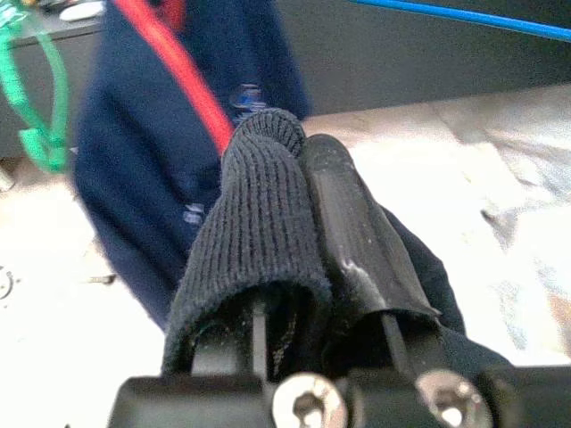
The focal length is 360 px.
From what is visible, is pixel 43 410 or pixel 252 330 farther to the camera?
pixel 43 410

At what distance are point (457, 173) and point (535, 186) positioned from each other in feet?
0.712

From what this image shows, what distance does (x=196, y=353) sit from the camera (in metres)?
0.074

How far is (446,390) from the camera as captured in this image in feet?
0.204

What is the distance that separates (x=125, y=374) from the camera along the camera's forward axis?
88.7 cm

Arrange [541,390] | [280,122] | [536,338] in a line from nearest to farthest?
[541,390], [280,122], [536,338]

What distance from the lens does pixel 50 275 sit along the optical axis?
117.8 centimetres

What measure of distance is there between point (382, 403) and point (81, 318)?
1.185 m

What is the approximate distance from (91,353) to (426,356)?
43.01 inches

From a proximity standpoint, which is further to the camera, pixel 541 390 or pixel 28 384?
pixel 28 384

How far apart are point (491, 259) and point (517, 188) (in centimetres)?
28.8

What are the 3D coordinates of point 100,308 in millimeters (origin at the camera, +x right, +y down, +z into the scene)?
(-536, 289, 1050)

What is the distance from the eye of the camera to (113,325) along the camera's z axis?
3.296ft

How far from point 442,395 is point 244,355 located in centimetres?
3.7

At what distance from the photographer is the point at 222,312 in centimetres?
7.6

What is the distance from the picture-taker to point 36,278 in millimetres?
1182

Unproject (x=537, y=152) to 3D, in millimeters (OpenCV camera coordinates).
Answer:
(818, -186, 1171)

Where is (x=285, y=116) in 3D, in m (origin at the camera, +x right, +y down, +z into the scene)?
(0.000, -0.024, 0.095)

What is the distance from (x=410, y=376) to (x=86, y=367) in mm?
1084

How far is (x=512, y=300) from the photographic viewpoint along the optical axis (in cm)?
86.3

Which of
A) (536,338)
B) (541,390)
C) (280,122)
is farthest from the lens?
(536,338)

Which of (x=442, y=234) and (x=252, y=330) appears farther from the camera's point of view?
(x=442, y=234)

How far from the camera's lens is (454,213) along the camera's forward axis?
105.7 centimetres
